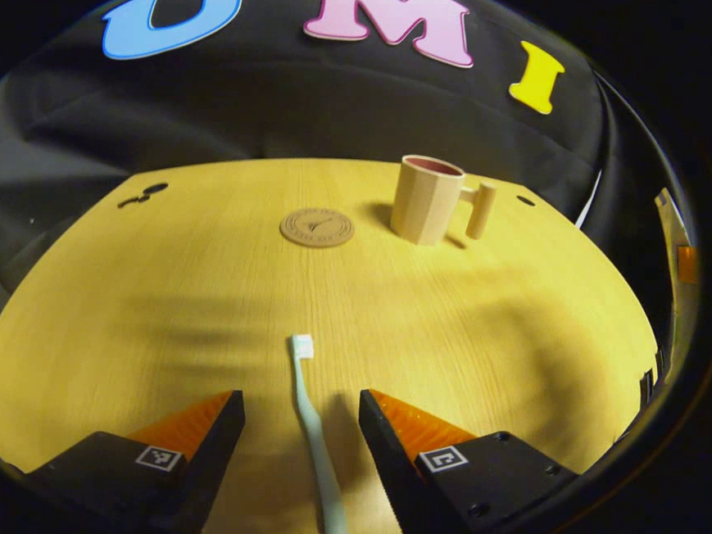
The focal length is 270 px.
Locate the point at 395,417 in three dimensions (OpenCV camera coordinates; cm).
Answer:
(2.3, 8.2, 10.8)

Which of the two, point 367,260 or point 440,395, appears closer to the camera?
point 440,395

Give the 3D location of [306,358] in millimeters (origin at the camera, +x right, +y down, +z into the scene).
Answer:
(-34, 74, 173)

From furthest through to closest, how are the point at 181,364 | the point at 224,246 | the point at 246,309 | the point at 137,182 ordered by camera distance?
1. the point at 137,182
2. the point at 224,246
3. the point at 246,309
4. the point at 181,364

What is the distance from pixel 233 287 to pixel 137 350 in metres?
0.111

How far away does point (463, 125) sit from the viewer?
19.45 inches

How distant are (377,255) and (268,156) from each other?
39.4 cm

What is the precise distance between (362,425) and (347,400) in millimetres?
30

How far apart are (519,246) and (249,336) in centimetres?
39.1

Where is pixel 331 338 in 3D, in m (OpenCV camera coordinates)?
(-0.017, 0.062, 0.191)

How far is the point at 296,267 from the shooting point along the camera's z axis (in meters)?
0.256

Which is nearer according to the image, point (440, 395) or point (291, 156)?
point (440, 395)

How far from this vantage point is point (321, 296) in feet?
0.744

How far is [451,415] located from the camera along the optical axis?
0.149 metres

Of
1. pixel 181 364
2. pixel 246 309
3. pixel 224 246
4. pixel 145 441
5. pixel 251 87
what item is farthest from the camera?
pixel 251 87

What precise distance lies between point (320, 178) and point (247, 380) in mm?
408

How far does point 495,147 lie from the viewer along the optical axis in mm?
538

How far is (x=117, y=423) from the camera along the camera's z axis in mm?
90

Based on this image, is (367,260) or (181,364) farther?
(367,260)

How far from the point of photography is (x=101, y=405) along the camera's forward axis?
0.094 metres

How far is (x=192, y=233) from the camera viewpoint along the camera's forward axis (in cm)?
28.0

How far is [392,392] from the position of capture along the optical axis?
0.526 feet

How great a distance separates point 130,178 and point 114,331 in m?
0.520
